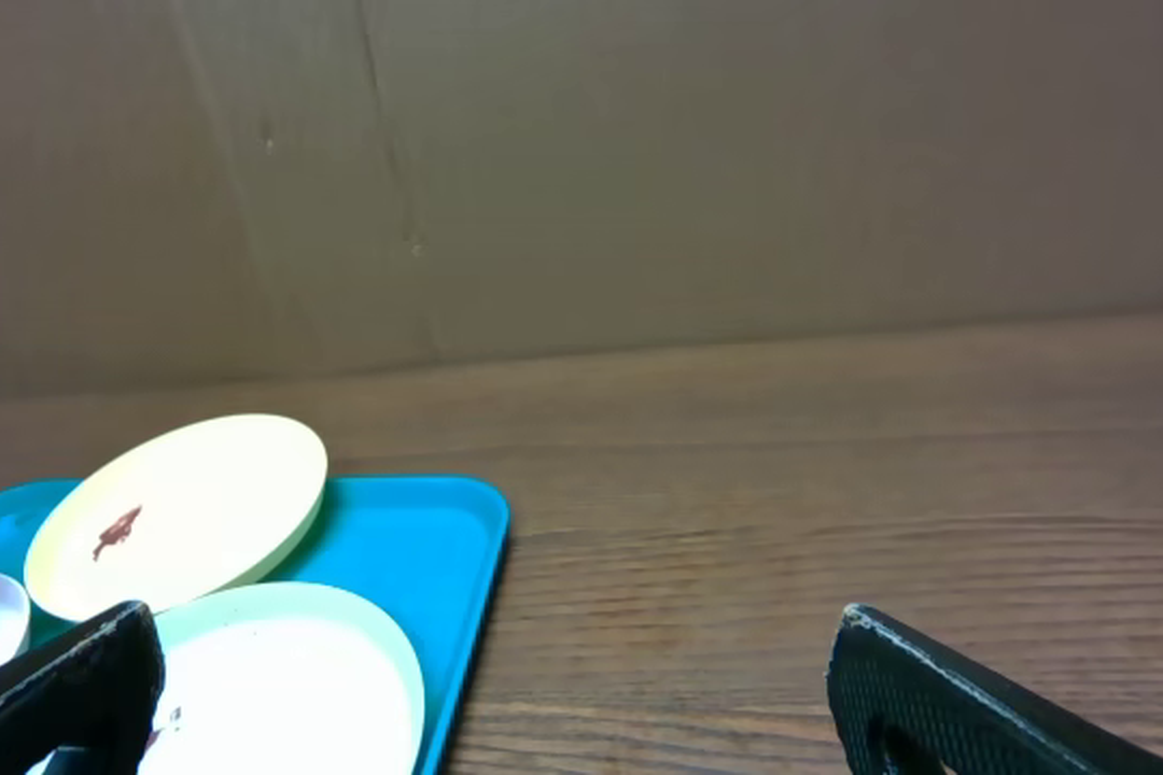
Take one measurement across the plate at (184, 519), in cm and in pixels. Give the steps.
True size ≈ 18.2 cm
Edges: (25, 568), (325, 468)
Size in the image = sqrt((325 - 25)^2 + (568 - 468)^2) = 316 px
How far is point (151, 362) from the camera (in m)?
0.711
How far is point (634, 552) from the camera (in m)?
0.381
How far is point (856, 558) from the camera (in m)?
0.351
